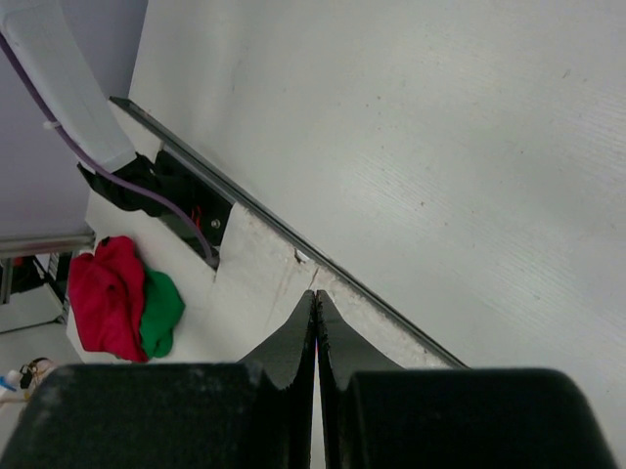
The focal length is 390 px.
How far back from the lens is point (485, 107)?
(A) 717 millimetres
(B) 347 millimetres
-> (B)
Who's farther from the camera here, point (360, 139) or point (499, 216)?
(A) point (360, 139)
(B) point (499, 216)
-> (A)
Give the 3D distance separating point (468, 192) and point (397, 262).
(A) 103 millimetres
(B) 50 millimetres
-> (A)
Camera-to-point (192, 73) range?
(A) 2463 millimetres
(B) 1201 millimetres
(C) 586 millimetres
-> (C)
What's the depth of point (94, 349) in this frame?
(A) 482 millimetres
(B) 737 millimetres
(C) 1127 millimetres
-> (B)
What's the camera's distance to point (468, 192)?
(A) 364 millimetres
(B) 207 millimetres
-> (A)
